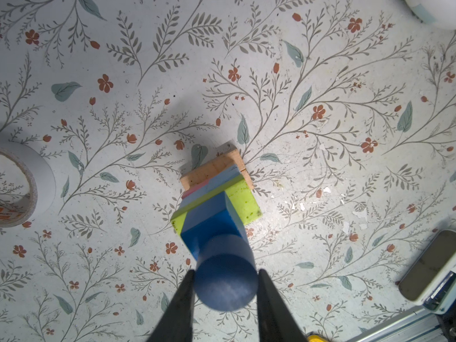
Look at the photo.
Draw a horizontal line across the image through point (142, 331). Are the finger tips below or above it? above
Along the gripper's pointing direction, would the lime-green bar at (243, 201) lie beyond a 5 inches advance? no
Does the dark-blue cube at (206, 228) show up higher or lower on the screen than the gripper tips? higher
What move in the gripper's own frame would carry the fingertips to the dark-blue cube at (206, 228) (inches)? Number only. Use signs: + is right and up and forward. [-0.4, 0.5, 0.8]
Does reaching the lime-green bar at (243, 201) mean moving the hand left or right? right
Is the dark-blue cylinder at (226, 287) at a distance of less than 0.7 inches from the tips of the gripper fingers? yes
